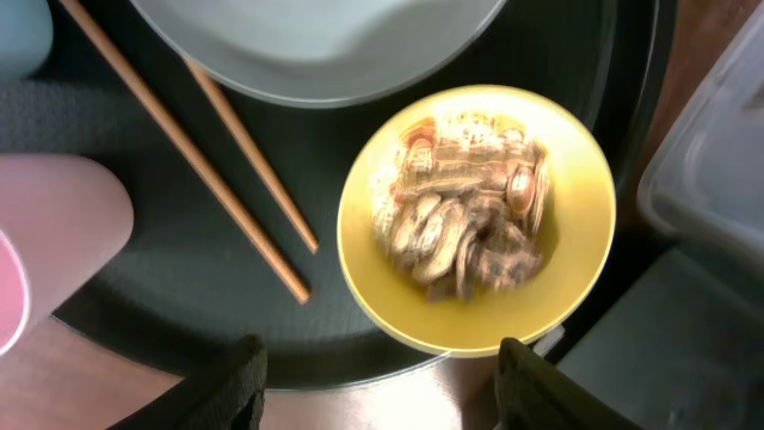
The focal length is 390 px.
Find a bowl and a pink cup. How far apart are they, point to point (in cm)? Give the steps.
Bowl: pixel (451, 327), depth: about 19.4 cm
Pink cup: pixel (65, 201), depth: about 15.9 cm
Gap across the image: about 17.8 cm
Depth gap = 19.4 - 15.9 = 3.5 cm
Distance = sqrt(gap across the image^2 + depth gap^2) = sqrt(17.8^2 + 3.5^2) = 18.1 cm
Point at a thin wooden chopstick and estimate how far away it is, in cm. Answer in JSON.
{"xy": [97, 36], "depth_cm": 18.1}
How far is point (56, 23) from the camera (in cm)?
18.3
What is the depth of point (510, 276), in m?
0.189
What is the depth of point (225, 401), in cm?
7.3
